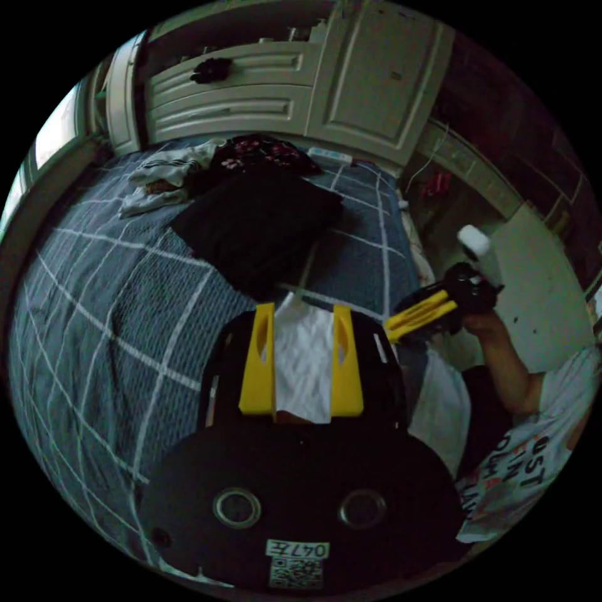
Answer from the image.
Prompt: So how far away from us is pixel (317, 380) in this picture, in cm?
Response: 24.9 centimetres

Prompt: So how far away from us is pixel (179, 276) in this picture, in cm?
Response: 28.9 centimetres

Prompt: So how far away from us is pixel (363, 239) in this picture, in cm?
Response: 41.1 centimetres

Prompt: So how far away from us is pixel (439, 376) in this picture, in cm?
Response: 28.0 centimetres

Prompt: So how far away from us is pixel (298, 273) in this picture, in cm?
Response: 33.2 centimetres

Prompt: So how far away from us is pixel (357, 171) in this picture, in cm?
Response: 62.6 centimetres

